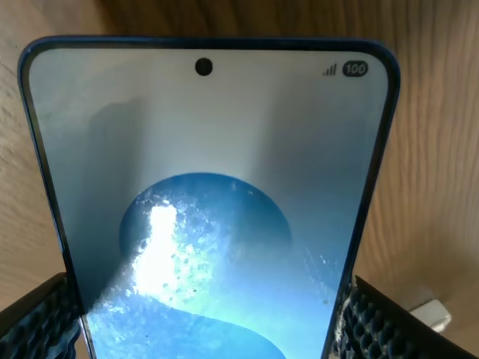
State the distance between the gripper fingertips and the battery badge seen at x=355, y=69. Looks like 7.0 centimetres.
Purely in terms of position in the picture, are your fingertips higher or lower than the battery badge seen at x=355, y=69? In the picture, the fingertips appear lower than the battery badge seen at x=355, y=69.
